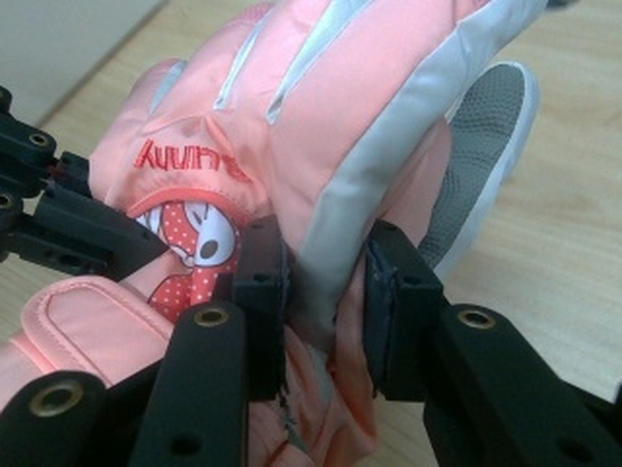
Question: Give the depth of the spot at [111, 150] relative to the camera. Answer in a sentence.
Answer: The spot at [111, 150] lies at roughly 4.2 inches from the camera.

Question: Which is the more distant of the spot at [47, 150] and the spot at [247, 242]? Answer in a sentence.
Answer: Of the two, the spot at [47, 150] and the spot at [247, 242], the farther is the spot at [47, 150].

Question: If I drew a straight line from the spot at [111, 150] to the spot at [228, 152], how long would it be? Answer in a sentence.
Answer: A straight line from the spot at [111, 150] to the spot at [228, 152] would be 1.3 inches long.

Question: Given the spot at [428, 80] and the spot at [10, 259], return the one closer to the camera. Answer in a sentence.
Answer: From the camera's viewpoint, the closer of the spot at [428, 80] and the spot at [10, 259] is the spot at [428, 80].

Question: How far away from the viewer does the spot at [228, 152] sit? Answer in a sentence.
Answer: Seen from the camera, the spot at [228, 152] lies at a depth of 3.9 inches.

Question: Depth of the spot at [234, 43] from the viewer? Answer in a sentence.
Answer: The camera sees the spot at [234, 43] at a depth of 4.3 inches.

